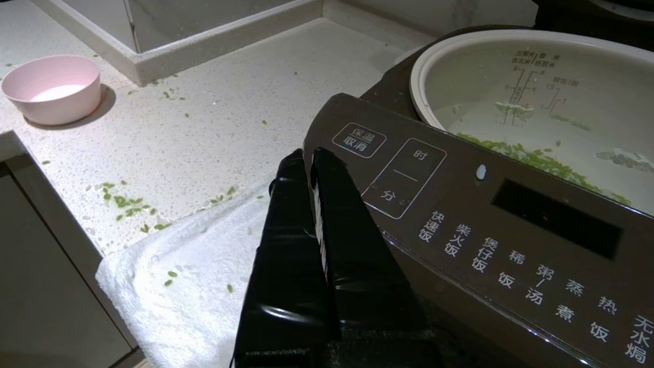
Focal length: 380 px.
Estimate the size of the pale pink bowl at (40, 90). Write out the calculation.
Physical size ≈ 11.8 cm
Edges: (5, 94), (99, 86)
Apparent size = √((99 - 5)² + (94 - 86)²) = 94 px
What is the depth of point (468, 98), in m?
0.357
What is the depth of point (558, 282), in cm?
12.8
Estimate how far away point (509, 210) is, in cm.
14.9
